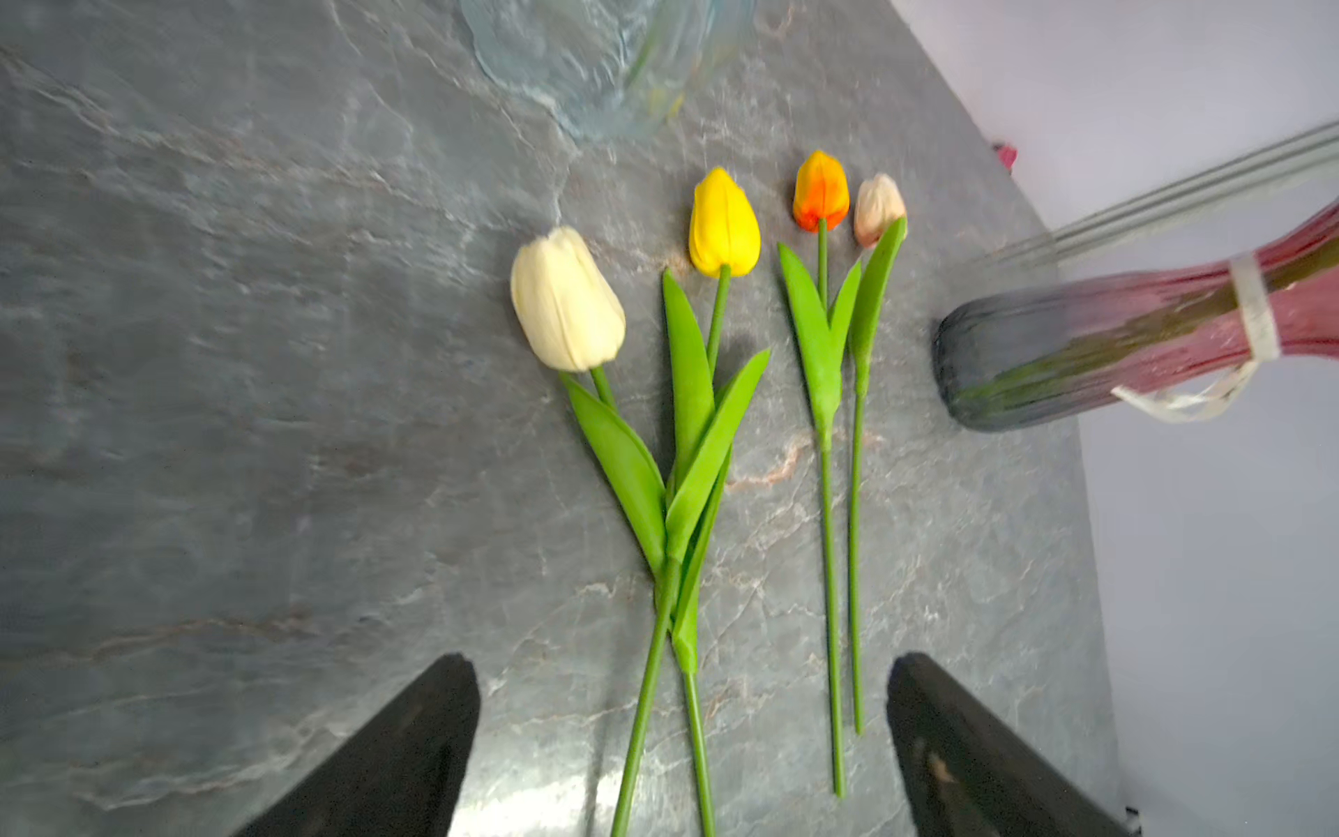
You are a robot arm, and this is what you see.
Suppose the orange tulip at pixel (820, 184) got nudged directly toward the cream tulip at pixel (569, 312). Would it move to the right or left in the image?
Left.
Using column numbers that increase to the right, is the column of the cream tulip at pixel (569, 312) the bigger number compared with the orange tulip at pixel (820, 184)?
No.
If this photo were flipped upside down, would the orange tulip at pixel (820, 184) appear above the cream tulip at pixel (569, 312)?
No.
